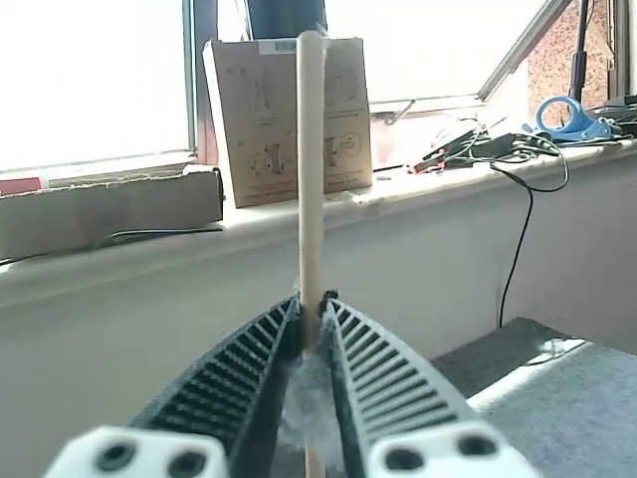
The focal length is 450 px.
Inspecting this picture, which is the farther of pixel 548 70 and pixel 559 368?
pixel 548 70

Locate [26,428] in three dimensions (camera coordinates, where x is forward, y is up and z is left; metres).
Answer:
(0.391, -0.165, 0.254)

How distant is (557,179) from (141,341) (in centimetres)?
63.5

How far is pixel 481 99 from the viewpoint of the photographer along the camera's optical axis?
1104mm

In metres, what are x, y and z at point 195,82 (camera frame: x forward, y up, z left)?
(0.706, 0.246, 0.192)

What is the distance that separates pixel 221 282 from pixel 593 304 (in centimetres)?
72.5

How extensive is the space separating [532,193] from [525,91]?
585mm

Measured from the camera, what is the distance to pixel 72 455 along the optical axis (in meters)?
0.072

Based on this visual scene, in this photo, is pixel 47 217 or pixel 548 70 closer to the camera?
pixel 47 217

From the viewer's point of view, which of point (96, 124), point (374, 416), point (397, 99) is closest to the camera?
point (374, 416)

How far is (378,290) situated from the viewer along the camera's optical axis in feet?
1.890

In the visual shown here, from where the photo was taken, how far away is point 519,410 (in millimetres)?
523

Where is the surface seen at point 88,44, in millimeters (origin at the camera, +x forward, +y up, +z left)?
(650, 281, 332)

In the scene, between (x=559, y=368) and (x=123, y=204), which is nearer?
(x=123, y=204)

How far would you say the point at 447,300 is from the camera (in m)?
0.643

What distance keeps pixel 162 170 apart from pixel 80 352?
390mm

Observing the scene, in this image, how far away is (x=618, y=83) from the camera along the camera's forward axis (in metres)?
1.196

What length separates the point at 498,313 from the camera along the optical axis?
708 millimetres

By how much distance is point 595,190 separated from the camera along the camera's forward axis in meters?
0.796

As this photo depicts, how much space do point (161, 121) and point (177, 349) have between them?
431mm

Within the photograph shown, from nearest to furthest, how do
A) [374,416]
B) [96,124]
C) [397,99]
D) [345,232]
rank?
[374,416]
[345,232]
[96,124]
[397,99]

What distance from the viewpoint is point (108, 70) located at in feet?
2.213

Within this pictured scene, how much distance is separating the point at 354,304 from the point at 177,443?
491mm
